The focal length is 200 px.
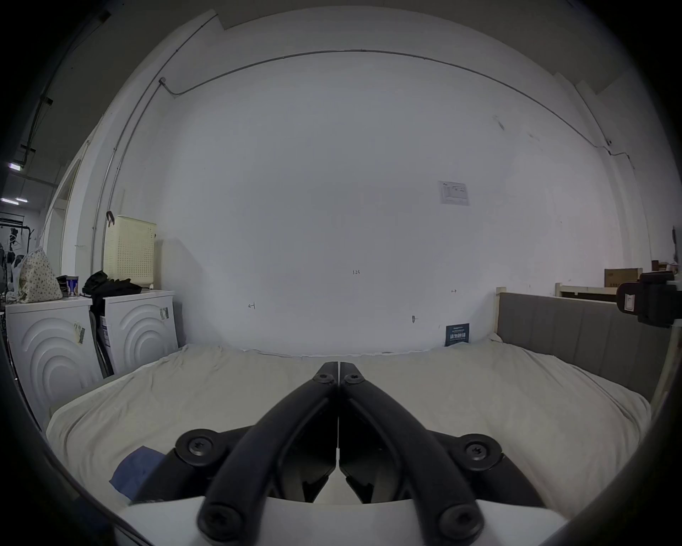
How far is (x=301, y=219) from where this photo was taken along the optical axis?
3.810 ft

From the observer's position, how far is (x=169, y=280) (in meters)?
1.191

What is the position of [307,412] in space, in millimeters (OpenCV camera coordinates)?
(-13, 51, 64)

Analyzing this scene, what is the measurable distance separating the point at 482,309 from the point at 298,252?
1236 mm

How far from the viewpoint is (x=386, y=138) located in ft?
3.770

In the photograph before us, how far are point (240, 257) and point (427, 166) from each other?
1.351 meters

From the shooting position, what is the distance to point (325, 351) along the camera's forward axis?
1.142 meters

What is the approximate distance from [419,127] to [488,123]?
0.767 m

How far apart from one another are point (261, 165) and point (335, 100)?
0.759 metres

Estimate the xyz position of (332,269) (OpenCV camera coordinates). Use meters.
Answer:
(-0.050, -0.026, 1.154)

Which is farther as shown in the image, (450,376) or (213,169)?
(213,169)

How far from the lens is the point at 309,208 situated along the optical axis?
1.161 metres

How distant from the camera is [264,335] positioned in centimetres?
115.8

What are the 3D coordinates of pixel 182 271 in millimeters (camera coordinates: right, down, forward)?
(-1169, -23, 1188)

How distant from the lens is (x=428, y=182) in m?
1.143

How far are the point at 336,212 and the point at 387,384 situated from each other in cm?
93.6

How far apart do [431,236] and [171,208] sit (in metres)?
1.943

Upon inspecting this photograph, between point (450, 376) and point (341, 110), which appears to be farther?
point (341, 110)

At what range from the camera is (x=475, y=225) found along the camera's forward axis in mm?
1133

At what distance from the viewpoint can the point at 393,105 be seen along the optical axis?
45.18 inches
